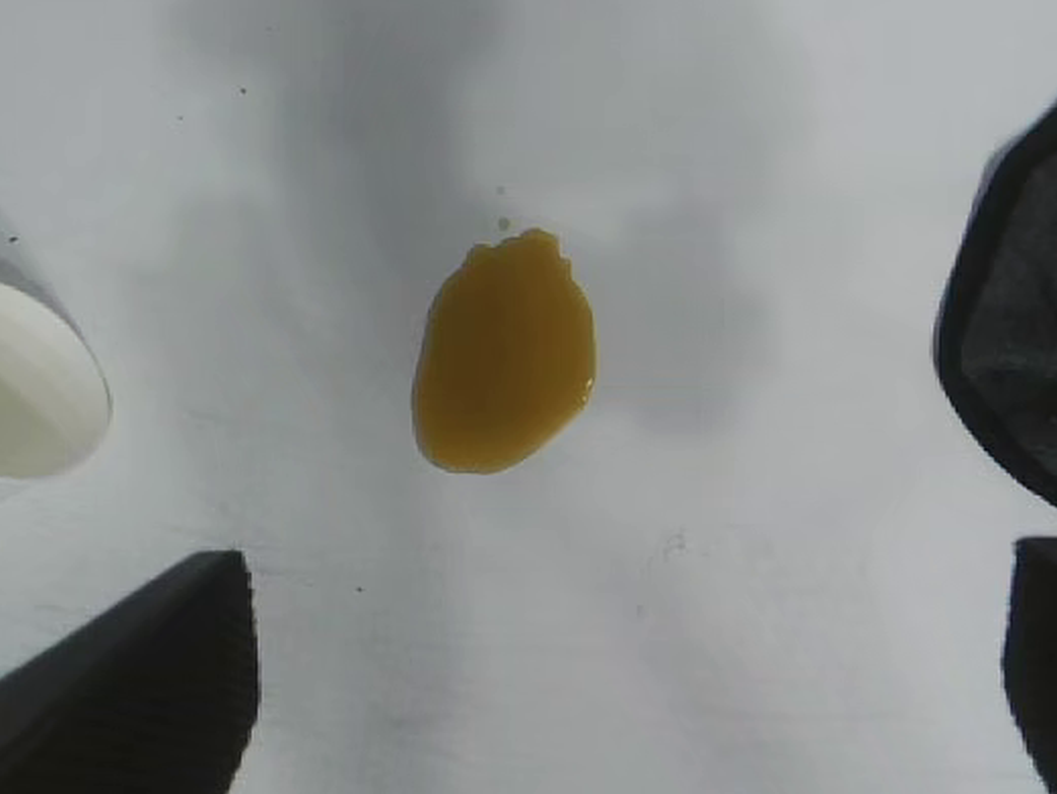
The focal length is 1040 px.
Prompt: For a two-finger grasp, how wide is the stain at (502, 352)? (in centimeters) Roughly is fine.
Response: 5 cm wide.

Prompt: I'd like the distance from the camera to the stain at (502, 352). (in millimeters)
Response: Roughly 299 mm.

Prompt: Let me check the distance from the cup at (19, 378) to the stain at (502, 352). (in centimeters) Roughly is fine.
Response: approx 17 cm

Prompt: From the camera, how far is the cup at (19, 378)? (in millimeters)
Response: 351 mm.

